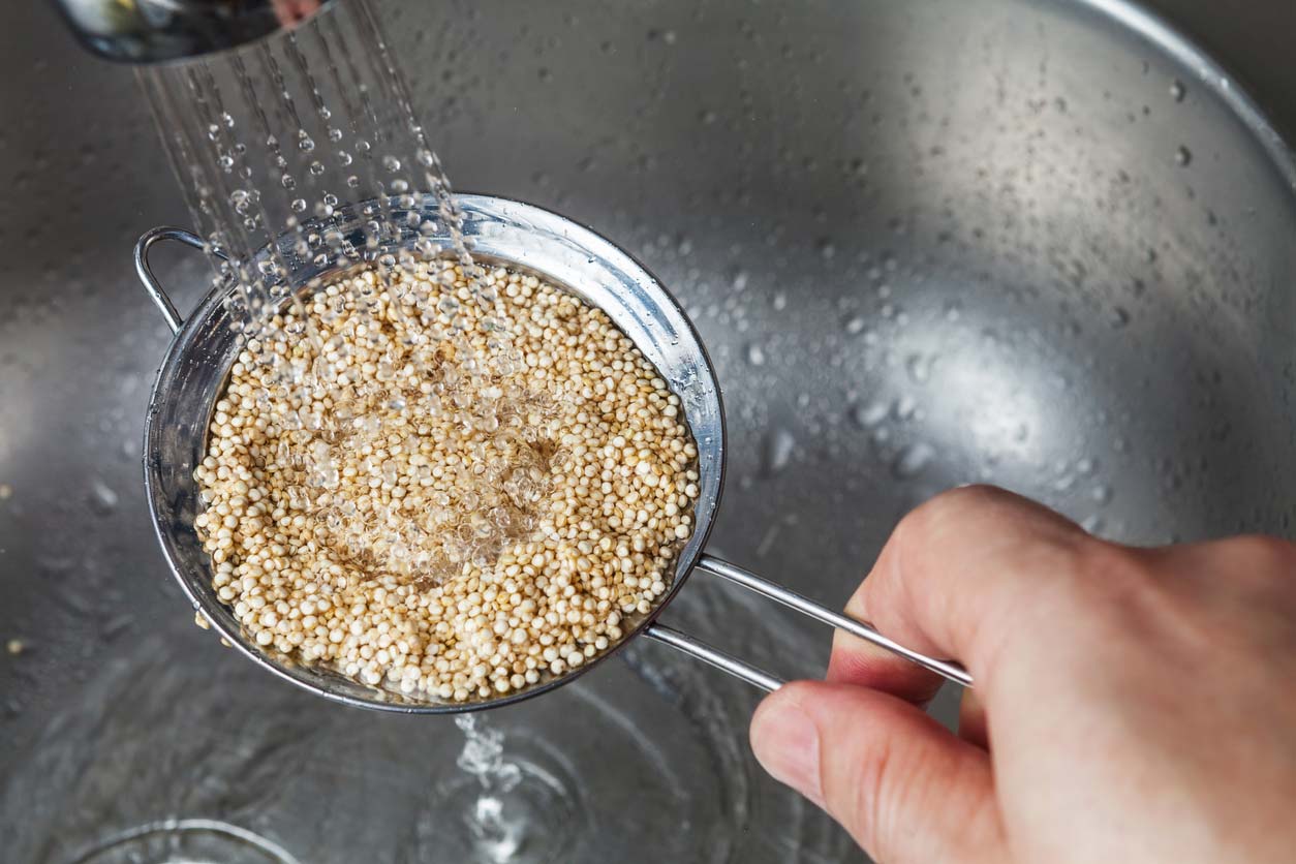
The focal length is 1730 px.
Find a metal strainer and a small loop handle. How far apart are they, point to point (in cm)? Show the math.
Metal strainer: at (504, 246), depth: about 26.2 cm
Small loop handle: at (149, 275), depth: about 23.9 cm
Gap in the image plane: about 4.7 cm
Depth gap = 26.2 - 23.9 = 2.3 cm
Distance = sqrt(gap in the image plane^2 + depth gap^2) = sqrt(4.7^2 + 2.3^2) = 5.2 cm
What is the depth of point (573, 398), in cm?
24.7
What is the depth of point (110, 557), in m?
0.30
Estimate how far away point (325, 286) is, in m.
0.26
